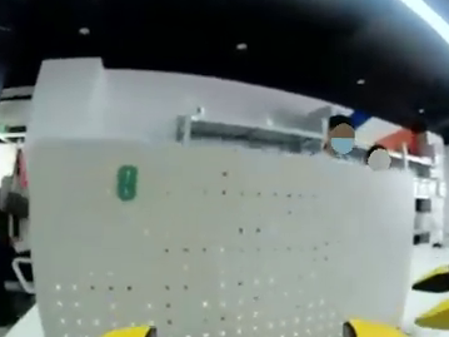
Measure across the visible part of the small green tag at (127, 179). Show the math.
Physical size ≈ 4.4 cm
Endpoints: (127, 165), (127, 201)
Apparent size = 201 - 165 = 36 px
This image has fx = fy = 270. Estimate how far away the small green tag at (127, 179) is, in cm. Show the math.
Depth = focal length * physical size / apparent size = 270 * 4.4 / 36 = 33.0 cm
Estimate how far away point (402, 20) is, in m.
1.85
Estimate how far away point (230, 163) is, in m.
0.36
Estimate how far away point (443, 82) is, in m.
2.66
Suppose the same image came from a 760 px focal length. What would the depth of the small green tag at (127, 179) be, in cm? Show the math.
Depth = focal length * physical size / apparent size = 760 * 4.4 / 36 = 92.9 cm
